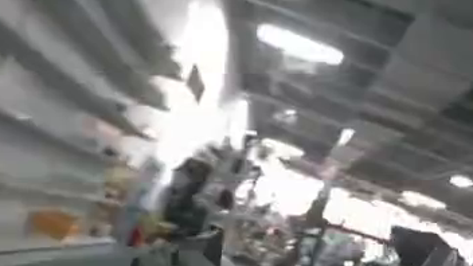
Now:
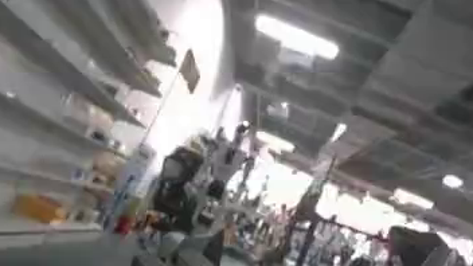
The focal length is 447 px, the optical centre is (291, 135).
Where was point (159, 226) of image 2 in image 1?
[170, 237]
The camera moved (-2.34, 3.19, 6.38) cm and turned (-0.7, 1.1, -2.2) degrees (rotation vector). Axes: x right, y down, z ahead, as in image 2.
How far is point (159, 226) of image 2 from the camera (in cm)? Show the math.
Match in image 1: (170, 237)
Lens distortion: small
Corrected for the turn = (170, 237) rotated by (0.7, -1.1, 2.2) degrees = (157, 227)
Disparity in x = 157 - 159 = -2 px, too small to triangulate
Depth by eye ~ 648.2 cm
